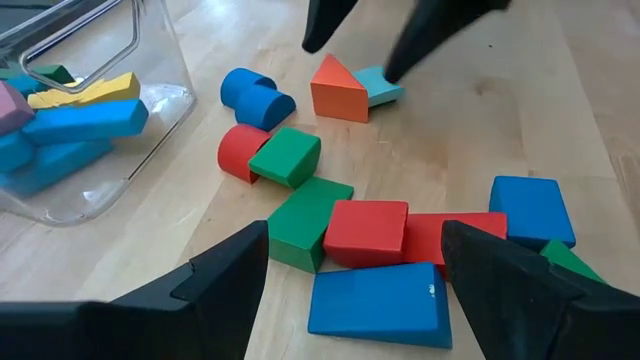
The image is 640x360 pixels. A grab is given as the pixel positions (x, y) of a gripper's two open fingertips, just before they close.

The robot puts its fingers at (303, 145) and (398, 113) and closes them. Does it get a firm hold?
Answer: No

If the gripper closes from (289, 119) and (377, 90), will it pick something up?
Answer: Yes

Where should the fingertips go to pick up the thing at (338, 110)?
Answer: [[299, 125], [364, 76]]

